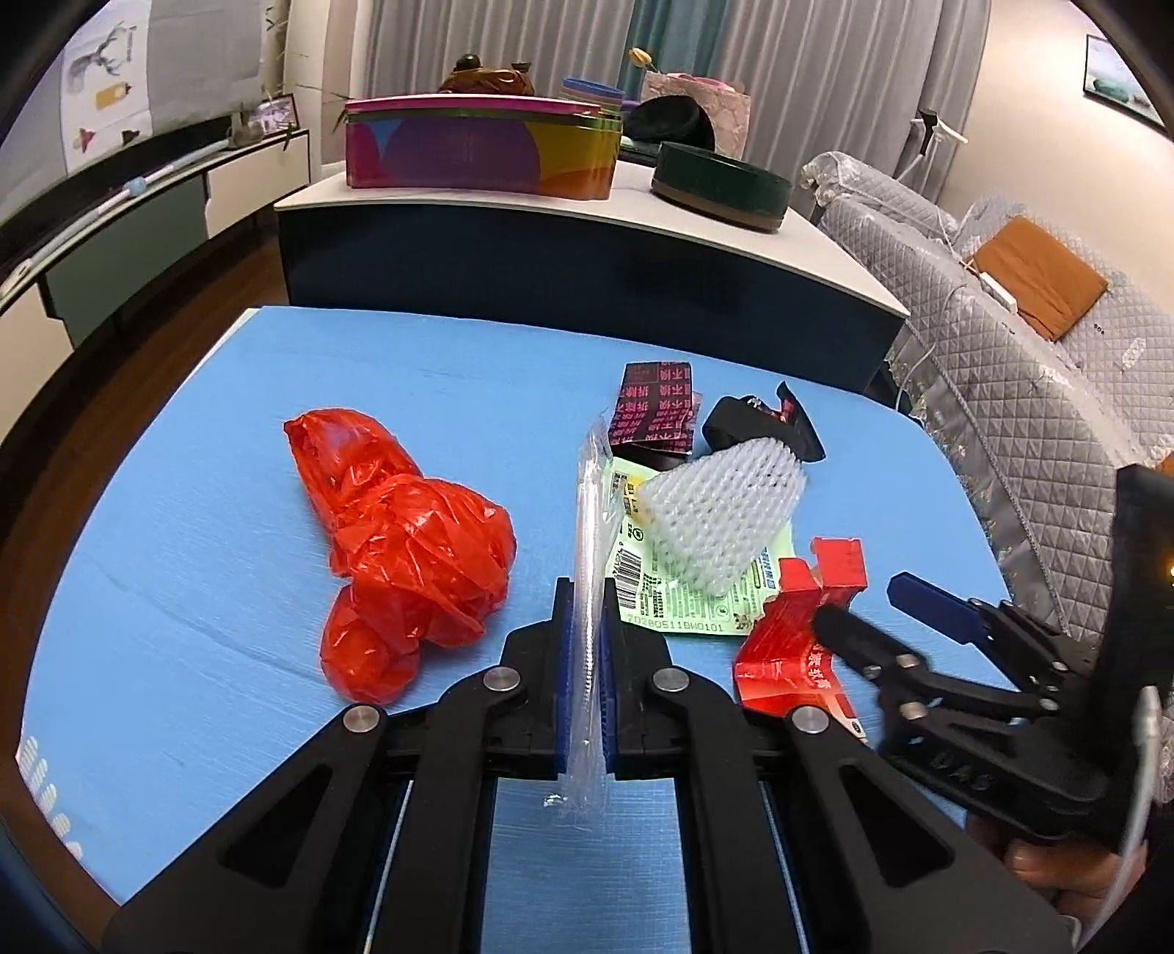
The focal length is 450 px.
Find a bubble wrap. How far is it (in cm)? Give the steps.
Pixel: (711, 511)
Edge pixels: (707, 456), (749, 564)
Span in pixels = sqrt((749 - 707)^2 + (564 - 456)^2) = 116 px
True span: about 5.7 cm
Depth = focal length * true span / span in pixels = 450 * 5.7 / 116 = 22.1 cm
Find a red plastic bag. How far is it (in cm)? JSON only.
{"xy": [425, 551], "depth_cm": 13.9}
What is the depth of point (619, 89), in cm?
60.1
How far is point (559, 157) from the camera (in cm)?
29.0
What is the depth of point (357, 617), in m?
0.140
